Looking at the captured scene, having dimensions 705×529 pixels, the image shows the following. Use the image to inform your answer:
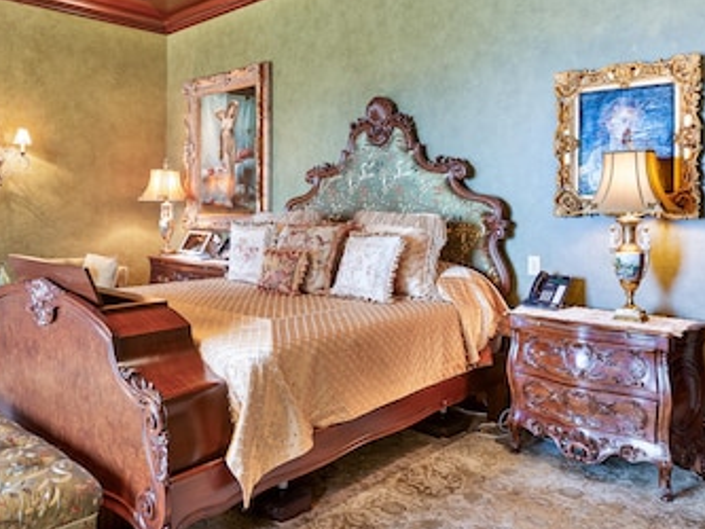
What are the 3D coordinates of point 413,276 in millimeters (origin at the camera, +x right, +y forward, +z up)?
(360, 3648, -58)

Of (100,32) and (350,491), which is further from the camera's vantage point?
(100,32)

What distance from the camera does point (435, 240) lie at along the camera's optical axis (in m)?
3.80

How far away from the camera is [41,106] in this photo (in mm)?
5324

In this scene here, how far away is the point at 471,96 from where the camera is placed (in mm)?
4018

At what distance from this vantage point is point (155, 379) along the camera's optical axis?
84.6 inches

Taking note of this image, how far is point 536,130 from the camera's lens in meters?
3.75

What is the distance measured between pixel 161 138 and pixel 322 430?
4624 millimetres

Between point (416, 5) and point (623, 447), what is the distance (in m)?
3.12

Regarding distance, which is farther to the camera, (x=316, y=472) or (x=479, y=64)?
(x=479, y=64)

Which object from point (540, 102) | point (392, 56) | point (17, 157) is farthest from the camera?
point (17, 157)

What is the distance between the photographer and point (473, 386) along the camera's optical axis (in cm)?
380

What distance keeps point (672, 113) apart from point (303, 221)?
2.37m

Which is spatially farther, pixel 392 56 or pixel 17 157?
pixel 17 157

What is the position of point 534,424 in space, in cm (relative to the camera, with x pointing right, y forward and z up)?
(95, 331, -83)

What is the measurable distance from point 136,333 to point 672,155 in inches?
113

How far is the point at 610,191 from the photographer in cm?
313

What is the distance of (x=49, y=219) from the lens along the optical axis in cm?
551

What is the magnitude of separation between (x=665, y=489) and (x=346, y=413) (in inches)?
60.0

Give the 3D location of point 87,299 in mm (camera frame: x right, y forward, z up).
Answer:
(-1044, 2281, -133)

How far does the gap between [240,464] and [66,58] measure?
4.86m

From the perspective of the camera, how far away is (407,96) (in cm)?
433

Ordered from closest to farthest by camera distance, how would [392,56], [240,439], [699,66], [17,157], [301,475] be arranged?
[240,439] < [301,475] < [699,66] < [392,56] < [17,157]
